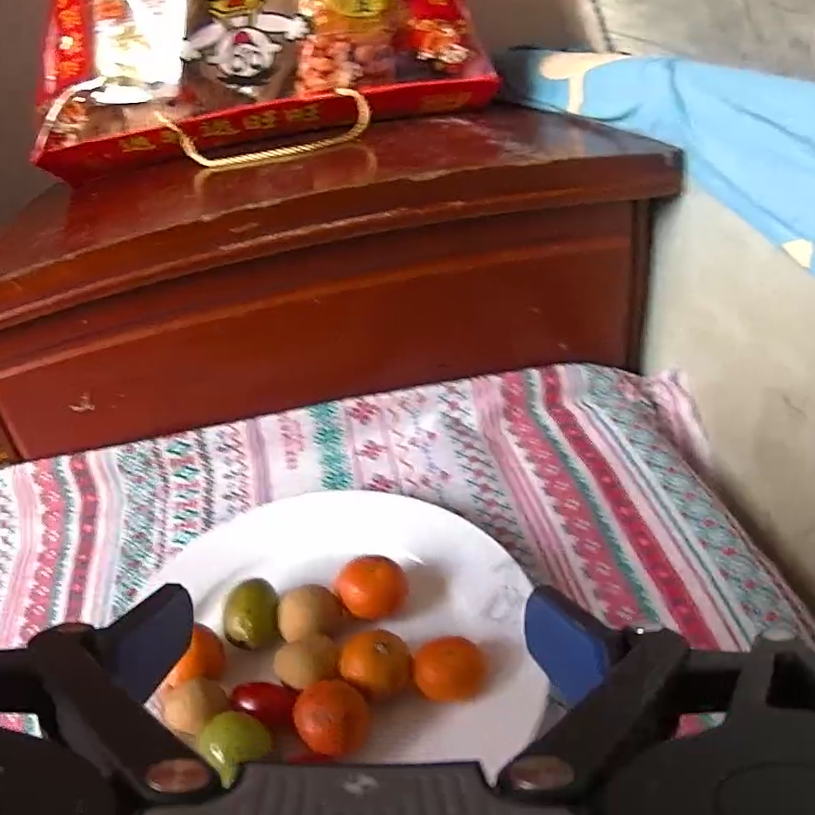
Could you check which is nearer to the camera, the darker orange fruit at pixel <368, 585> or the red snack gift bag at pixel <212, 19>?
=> the darker orange fruit
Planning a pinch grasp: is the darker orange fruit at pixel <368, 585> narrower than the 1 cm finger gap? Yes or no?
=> no
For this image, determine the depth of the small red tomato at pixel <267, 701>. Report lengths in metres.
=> 0.244 m
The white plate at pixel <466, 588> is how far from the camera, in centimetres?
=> 29.3 cm
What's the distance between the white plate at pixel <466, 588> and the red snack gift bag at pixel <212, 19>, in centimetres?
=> 45.3 cm
